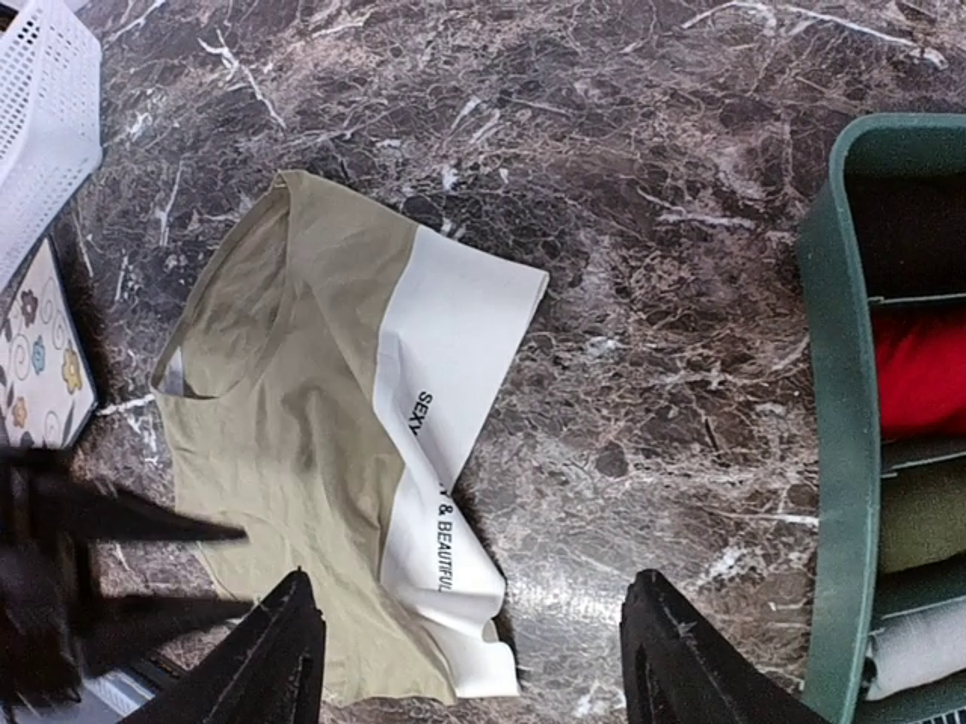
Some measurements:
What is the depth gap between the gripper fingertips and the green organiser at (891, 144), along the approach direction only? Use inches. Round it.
about 4 in
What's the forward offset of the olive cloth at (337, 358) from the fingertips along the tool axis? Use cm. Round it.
about 20 cm
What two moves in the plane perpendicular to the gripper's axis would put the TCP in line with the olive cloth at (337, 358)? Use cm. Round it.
left by 8 cm, down by 3 cm
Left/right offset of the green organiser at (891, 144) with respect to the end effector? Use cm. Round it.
right by 16 cm
